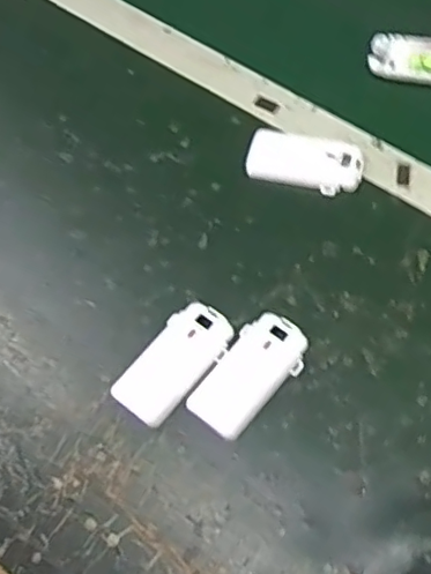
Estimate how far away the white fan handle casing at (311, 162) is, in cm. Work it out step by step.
Edge pixels: (248, 148), (362, 176)
Real span ≈ 9.9 cm
Apparent span = √((362 - 248)² + (176 - 148)²) = 117 px
Focal length ≈ 650 px
Depth = focal length · real span / apparent span = 650 · 9.9 / 117 = 55.0 cm
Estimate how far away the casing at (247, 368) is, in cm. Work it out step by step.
Edge pixels: (293, 323), (209, 426)
Real span ≈ 9.5 cm
Apparent span = √((293 - 209)² + (426 - 323)²) = 133 px
Depth = focal length · real span / apparent span = 650 · 9.5 / 133 = 46.4 cm
